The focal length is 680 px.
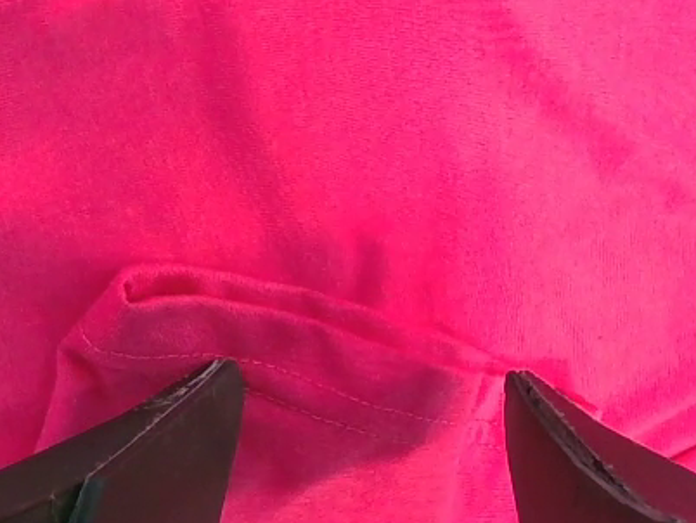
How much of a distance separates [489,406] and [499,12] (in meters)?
0.097

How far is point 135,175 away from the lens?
135 millimetres

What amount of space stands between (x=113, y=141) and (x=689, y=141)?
0.157m

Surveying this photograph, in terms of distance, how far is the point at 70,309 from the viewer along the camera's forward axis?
0.443 feet

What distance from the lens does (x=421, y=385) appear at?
0.167m

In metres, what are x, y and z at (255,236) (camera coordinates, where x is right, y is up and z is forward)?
(-0.019, 0.005, 0.147)

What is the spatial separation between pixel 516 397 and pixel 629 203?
8.7 cm

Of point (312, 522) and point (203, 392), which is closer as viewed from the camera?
point (203, 392)

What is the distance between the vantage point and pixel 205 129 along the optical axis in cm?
13.8

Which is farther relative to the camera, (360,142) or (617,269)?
(617,269)

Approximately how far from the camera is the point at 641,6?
0.177m

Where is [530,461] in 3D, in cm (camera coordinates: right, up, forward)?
(3.2, -3.5, 11.6)

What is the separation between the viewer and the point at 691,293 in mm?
209

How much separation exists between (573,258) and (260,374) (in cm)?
9.1

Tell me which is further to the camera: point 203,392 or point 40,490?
point 203,392

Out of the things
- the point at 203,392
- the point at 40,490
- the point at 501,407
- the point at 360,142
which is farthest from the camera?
the point at 501,407

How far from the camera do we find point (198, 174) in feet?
0.458

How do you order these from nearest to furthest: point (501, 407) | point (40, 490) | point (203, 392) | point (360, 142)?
1. point (40, 490)
2. point (203, 392)
3. point (360, 142)
4. point (501, 407)

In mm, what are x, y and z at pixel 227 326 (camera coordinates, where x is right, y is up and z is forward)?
(-25, -14, 146)

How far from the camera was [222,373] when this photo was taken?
140mm

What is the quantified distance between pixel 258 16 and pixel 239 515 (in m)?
0.111

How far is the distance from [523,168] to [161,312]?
0.092 meters

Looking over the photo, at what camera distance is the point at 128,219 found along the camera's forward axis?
136mm
